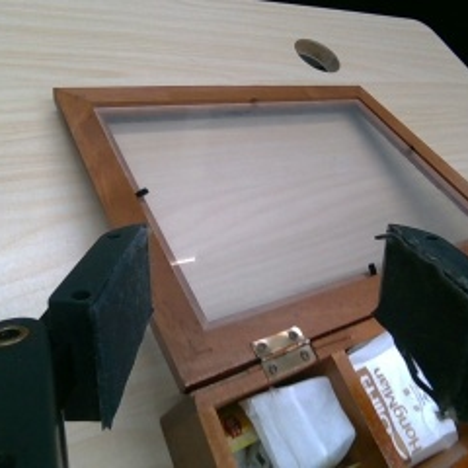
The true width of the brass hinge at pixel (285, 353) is fifteen millimetres.
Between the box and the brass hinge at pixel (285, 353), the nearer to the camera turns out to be the brass hinge.
